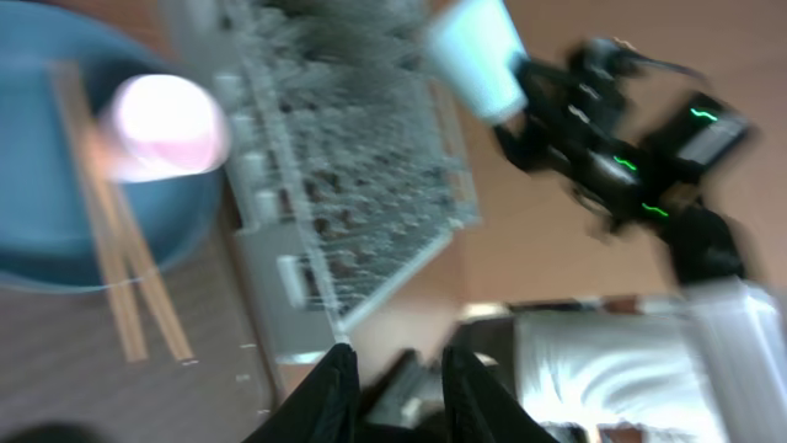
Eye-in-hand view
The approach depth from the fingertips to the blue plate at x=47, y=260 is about 17.4 centimeters.
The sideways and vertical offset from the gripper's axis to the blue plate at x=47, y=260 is 25.3 centimeters to the left and 7.9 centimeters down.
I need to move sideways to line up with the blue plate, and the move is 25.3 centimeters to the left.
